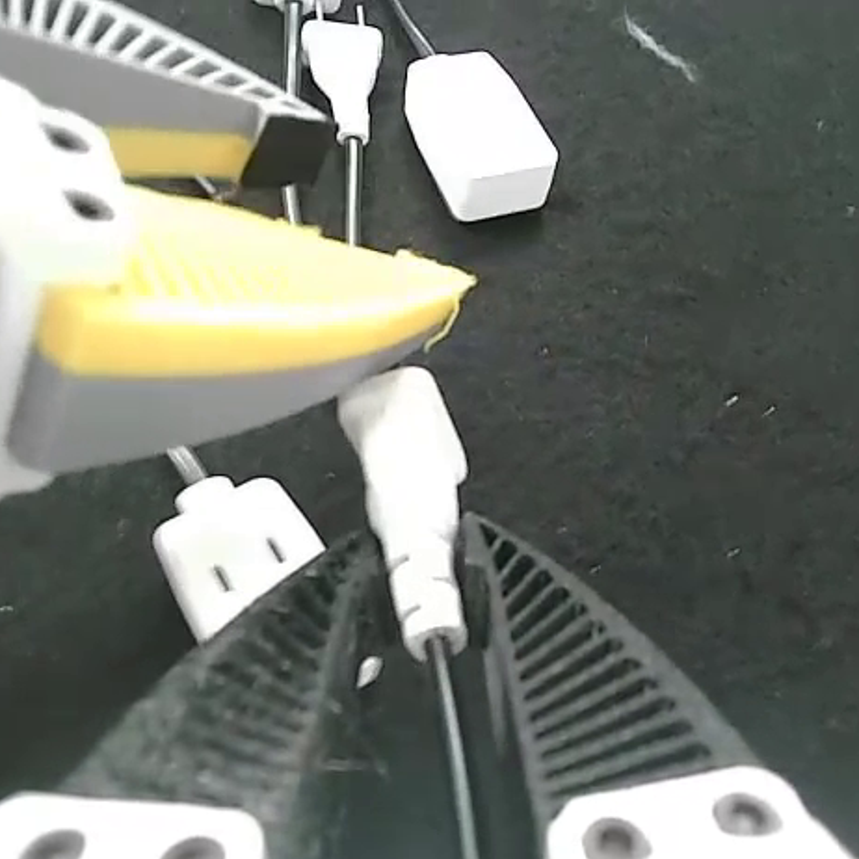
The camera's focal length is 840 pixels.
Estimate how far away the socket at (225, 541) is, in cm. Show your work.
True size ≈ 3.0 cm
Edge pixels: (169, 584), (288, 494)
Size in pixels = √((288 - 169)² + (584 - 494)²) = 149 px
Distance = focal length × true size / size in pixels = 840 × 3.0 / 149 = 16.9 cm
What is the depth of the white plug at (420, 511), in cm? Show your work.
True size ≈ 1.4 cm
Edge pixels: (370, 527), (457, 501)
Size in pixels = √((457 - 370)² + (527 - 501)²) = 91 px
Distance = focal length × true size / size in pixels = 840 × 1.4 / 91 = 12.9 cm
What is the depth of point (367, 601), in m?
0.112
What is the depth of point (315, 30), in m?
0.247
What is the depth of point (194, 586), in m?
0.173
